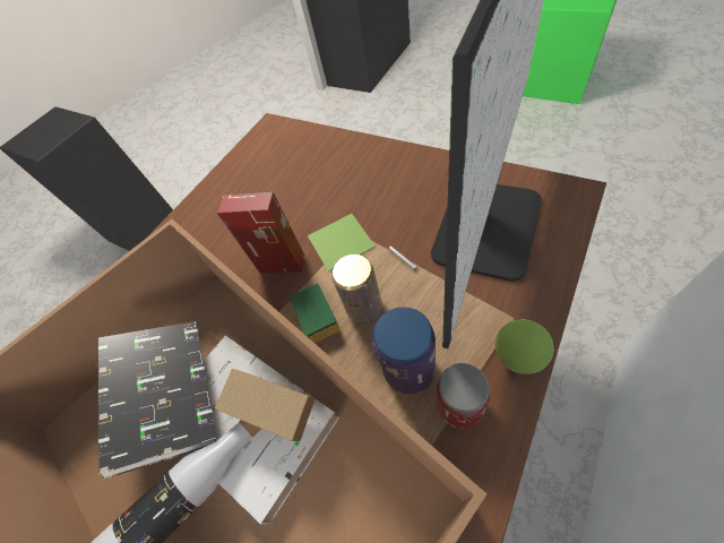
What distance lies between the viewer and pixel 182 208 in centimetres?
90.4

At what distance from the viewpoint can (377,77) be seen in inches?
83.42

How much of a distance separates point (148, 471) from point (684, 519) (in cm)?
81.7

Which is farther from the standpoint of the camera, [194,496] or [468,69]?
[194,496]

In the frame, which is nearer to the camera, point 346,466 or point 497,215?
point 346,466

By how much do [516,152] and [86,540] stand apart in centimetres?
181.9

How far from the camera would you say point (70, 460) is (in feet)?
1.990

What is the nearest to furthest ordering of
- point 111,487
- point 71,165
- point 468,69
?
point 468,69, point 111,487, point 71,165

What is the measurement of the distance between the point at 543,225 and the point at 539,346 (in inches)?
11.28

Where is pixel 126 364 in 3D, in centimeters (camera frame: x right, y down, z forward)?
(-34.2, 13.5, 54.5)

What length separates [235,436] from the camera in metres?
0.516

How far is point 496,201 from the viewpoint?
745mm

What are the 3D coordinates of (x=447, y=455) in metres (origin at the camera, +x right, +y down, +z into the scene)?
(0.119, 0.257, 0.526)

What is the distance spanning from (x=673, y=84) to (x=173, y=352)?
91.49 inches

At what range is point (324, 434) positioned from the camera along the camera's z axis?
55.4 cm

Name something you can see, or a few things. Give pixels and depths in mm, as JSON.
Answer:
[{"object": "box", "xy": [266, 405], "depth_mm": 503}, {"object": "monitor", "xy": [466, 115], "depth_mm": 213}, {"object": "can", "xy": [358, 287], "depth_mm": 557}, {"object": "sponge", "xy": [315, 313], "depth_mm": 640}]

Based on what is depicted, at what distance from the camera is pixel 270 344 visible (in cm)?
66.2

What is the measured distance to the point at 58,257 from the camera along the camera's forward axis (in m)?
1.795
